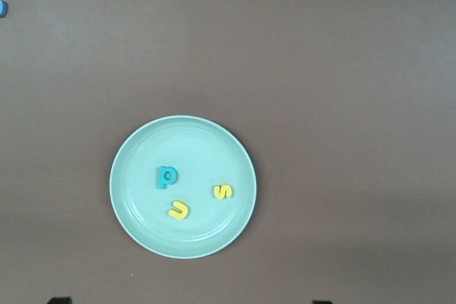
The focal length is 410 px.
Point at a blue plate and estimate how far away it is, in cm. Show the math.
Location: (206, 156)
Opposite edges: (110, 187), (255, 187)
Apparent size = 255 - 110 = 145 px
Real size ≈ 19.7 cm
Distance = focal length · real size / apparent size = 410 · 19.7 / 145 = 55.7 cm
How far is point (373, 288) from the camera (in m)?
0.58
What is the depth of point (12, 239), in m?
0.60
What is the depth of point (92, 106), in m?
0.56
